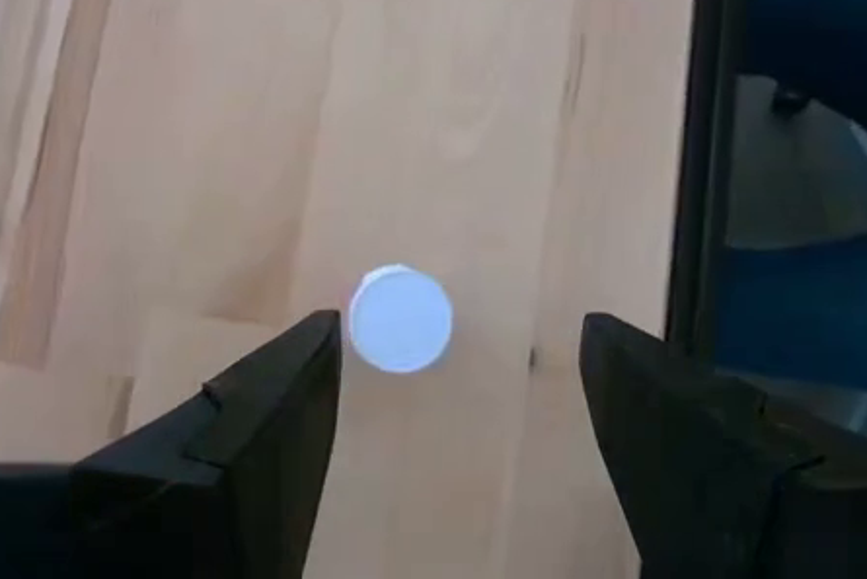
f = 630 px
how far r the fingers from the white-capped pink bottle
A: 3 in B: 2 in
B
